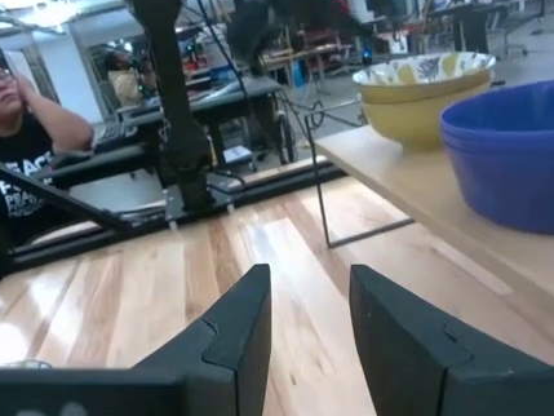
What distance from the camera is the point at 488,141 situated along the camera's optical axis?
0.204 metres

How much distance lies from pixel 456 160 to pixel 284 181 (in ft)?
1.976

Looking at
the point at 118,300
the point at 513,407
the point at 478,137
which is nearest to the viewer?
the point at 513,407

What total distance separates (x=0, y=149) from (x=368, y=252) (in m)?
1.397

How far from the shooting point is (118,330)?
50.1 centimetres

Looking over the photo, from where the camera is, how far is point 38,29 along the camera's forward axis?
156.56 inches

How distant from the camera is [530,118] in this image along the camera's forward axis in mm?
273

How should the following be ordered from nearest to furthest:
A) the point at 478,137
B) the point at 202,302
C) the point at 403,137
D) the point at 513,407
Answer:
the point at 513,407 < the point at 478,137 < the point at 403,137 < the point at 202,302

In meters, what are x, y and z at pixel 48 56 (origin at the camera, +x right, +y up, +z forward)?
(-2.235, 1.481, 4.013)

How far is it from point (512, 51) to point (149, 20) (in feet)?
16.710

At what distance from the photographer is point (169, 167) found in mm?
724

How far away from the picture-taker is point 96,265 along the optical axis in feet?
2.261

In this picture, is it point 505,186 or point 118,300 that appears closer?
point 505,186

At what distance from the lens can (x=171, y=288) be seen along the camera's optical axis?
0.566 m

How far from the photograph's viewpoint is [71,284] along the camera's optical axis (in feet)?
2.106

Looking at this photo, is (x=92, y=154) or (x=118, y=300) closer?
(x=118, y=300)

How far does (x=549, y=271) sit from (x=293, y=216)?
51.4 cm

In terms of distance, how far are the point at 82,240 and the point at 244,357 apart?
30.87 inches

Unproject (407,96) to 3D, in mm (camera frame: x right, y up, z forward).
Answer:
(105, 90, 337)

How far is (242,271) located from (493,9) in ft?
15.327

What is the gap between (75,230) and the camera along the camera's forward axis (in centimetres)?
81.9

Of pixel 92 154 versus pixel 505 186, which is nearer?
pixel 505 186

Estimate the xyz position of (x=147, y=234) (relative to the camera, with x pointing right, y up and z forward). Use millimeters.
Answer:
(-239, -49, 768)
